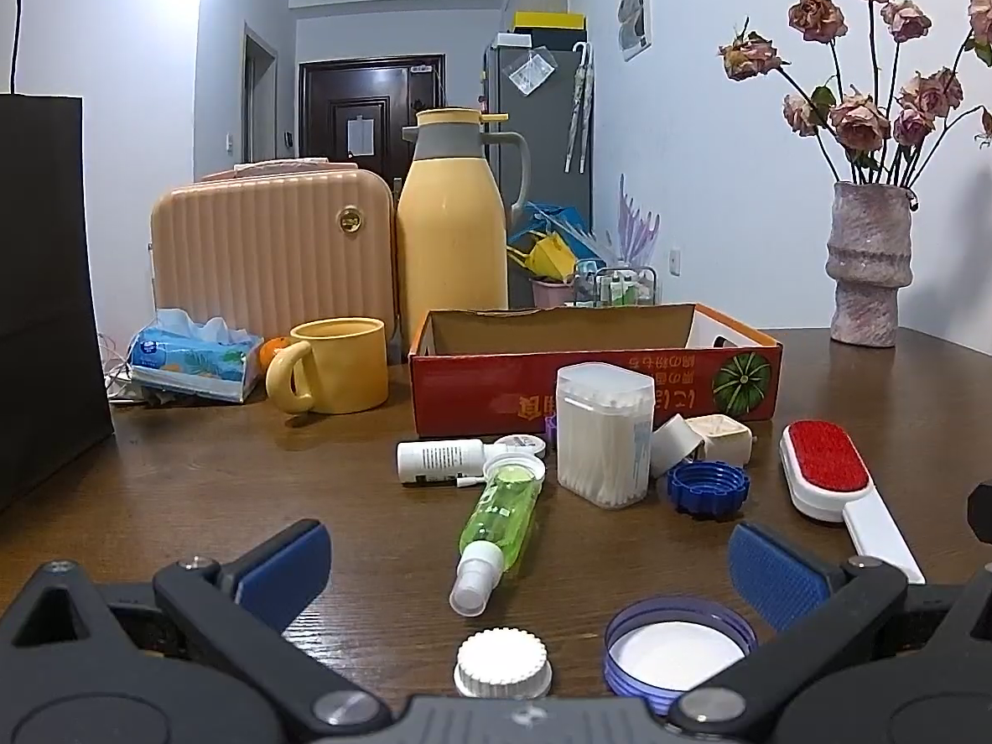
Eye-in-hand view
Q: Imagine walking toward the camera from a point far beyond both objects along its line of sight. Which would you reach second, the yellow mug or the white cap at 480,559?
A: The white cap.
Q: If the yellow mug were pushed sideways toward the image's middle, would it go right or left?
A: Right.
